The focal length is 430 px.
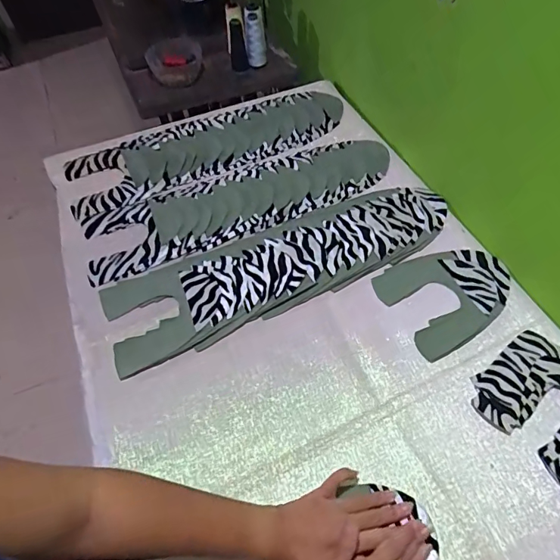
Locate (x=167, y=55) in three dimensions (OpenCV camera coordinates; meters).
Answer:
(-0.258, -0.518, 0.986)

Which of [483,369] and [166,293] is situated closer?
[483,369]

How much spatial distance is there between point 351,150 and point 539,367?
0.516 m

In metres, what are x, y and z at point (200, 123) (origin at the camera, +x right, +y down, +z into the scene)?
(-0.162, -0.319, 0.876)

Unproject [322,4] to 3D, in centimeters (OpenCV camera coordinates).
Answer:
(10.5, -69.2, 104.1)

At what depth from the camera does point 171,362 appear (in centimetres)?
60.5

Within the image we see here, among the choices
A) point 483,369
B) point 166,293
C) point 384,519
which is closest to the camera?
point 384,519

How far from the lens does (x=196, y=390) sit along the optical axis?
0.579 m

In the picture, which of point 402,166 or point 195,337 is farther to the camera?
point 402,166

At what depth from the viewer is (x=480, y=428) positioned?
20.66 inches

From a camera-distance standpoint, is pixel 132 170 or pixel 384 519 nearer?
pixel 384 519

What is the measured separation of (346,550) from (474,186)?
569 millimetres

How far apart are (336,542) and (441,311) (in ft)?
1.082

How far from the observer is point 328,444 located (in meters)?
0.538

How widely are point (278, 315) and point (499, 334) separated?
31.2 centimetres

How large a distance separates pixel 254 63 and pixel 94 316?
0.721 metres

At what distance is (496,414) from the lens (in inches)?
20.63

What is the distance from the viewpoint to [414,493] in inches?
19.62

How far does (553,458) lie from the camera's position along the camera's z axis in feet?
1.611

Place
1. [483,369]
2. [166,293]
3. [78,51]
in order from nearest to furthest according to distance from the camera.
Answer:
[483,369]
[166,293]
[78,51]

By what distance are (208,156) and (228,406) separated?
1.577 feet

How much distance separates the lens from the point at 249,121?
0.890 meters

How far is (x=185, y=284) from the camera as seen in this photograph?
2.186ft
